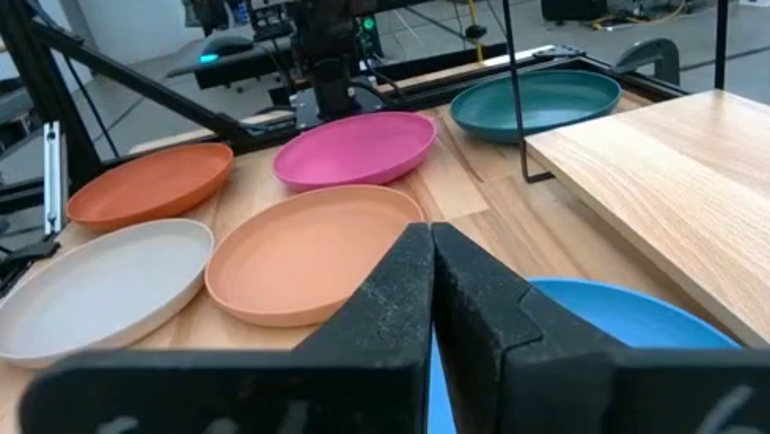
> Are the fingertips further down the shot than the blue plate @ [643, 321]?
no
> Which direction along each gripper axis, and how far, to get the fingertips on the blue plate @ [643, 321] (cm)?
right by 12.5 centimeters; down by 12.1 centimeters; forward by 12.4 centimeters
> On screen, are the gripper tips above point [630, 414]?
yes
